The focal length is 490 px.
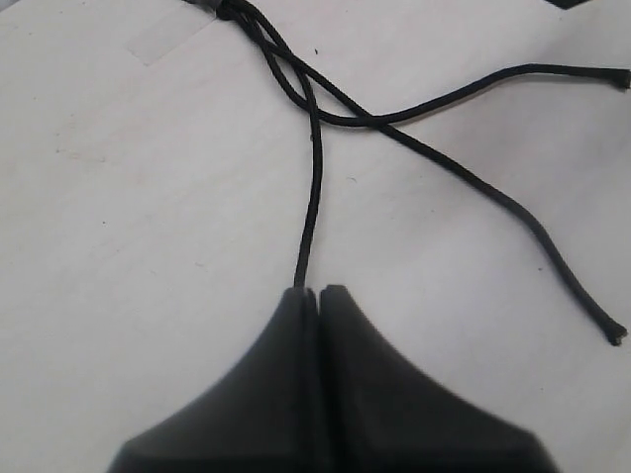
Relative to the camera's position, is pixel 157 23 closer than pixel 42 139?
No

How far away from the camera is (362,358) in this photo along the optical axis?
0.08m

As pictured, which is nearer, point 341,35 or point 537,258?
point 537,258

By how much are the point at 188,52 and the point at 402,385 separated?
1.175 feet

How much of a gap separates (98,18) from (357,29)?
20.8 centimetres

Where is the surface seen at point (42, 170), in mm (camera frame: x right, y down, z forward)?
(-192, -46, 344)

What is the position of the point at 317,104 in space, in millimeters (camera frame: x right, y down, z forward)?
(1, -96, 349)

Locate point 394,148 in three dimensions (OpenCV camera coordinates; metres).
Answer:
(0.055, -0.060, 0.334)

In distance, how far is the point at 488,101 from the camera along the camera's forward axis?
1.123 ft

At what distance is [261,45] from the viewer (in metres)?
0.36

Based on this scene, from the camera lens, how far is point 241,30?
0.38 metres

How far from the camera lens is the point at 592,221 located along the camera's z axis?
30.9 centimetres

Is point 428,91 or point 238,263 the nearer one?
point 238,263

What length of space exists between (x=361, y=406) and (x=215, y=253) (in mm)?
260

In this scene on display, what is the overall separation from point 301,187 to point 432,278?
0.340 feet

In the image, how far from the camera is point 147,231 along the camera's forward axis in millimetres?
324

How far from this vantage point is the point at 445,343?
28.9 cm

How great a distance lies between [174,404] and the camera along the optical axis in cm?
28.6

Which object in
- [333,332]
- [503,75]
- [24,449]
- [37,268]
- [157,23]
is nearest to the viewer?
[333,332]

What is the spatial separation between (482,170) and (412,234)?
6.6 centimetres

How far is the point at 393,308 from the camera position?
0.976 feet

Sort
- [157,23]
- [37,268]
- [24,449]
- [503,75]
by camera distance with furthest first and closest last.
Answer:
[157,23] → [503,75] → [37,268] → [24,449]

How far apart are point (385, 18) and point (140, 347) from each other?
0.965 feet
